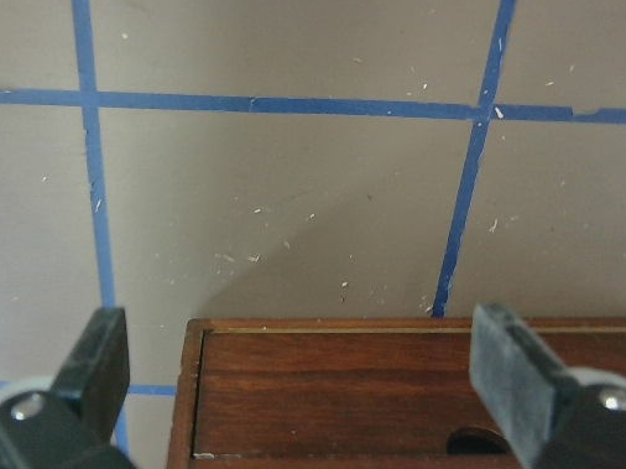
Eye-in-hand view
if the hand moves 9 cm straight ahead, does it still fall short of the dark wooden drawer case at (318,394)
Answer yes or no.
yes

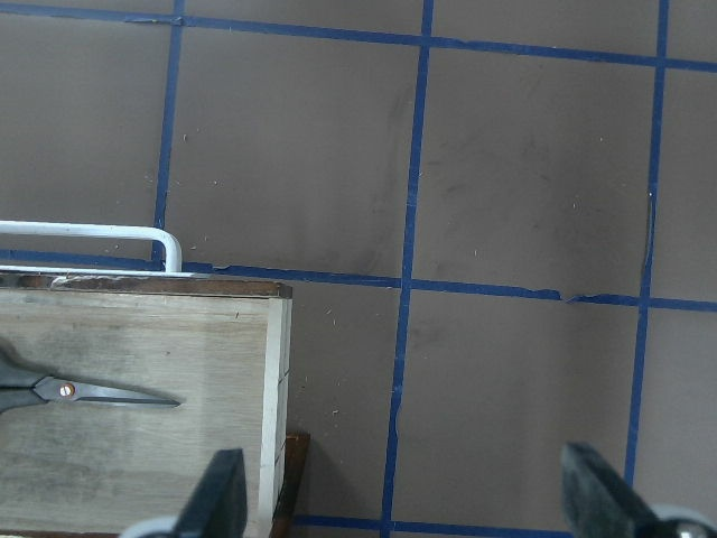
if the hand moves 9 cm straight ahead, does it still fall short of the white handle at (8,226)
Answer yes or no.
yes

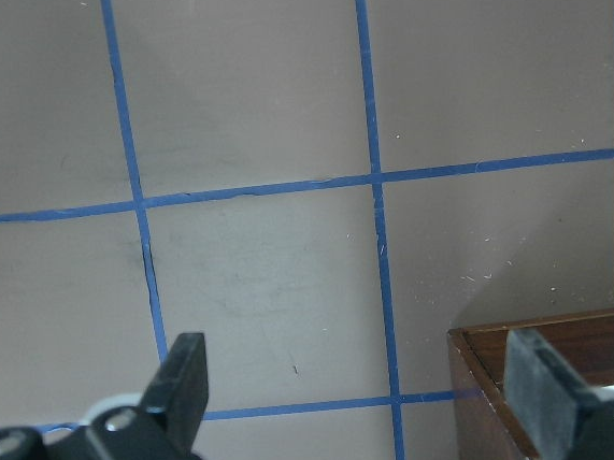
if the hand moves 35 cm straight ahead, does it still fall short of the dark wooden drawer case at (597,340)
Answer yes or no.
no

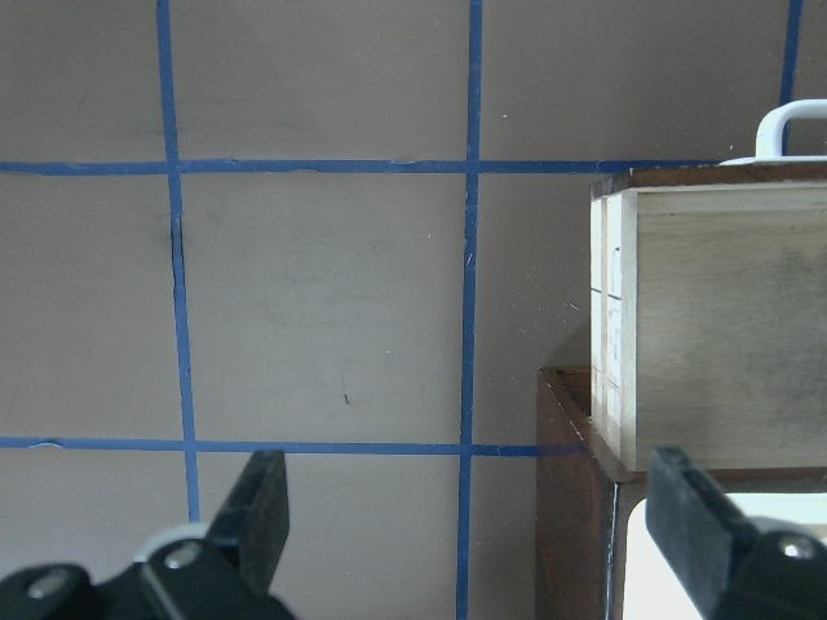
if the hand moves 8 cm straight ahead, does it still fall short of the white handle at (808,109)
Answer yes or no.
yes

